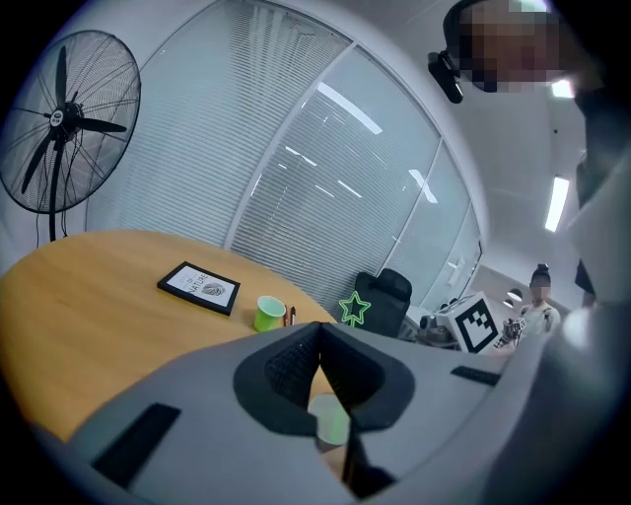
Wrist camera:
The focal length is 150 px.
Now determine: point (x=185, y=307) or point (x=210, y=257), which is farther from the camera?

point (x=210, y=257)

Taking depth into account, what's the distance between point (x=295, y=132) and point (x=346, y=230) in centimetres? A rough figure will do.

about 64 centimetres

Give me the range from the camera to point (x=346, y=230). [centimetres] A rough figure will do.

about 94 centimetres

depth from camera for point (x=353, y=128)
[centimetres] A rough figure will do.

about 73 centimetres

